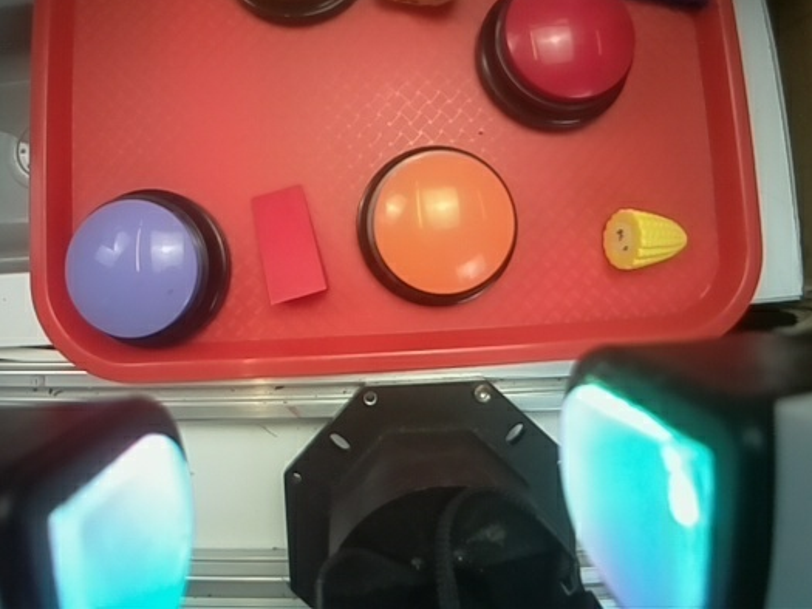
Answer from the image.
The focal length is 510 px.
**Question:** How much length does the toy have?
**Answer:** 1.8 inches

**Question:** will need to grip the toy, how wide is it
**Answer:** 1.2 inches

